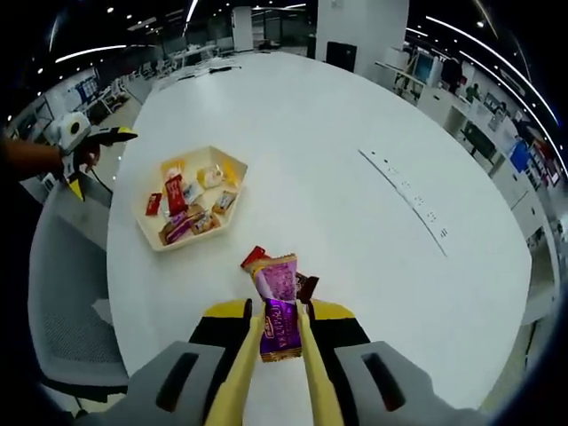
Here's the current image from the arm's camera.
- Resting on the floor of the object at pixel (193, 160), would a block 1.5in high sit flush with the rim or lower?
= No.
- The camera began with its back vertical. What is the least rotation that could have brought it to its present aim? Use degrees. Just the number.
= 57
